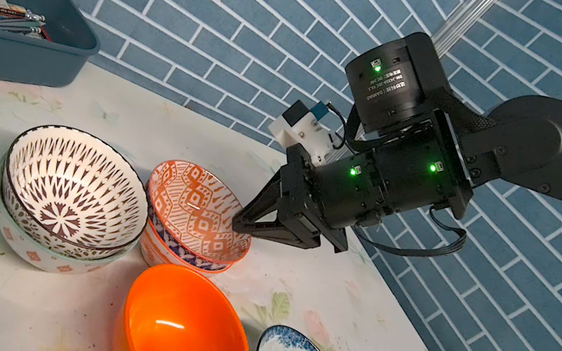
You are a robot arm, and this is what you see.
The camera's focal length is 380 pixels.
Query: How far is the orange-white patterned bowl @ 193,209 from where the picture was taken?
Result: 39.5 centimetres
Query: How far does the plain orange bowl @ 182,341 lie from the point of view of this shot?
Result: 31.8 centimetres
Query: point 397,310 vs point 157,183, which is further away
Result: point 397,310
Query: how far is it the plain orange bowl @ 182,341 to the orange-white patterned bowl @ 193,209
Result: 12.4 centimetres
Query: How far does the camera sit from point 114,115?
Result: 49.2 centimetres
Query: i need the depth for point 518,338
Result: 69.8 centimetres
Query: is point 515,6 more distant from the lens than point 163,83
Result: yes
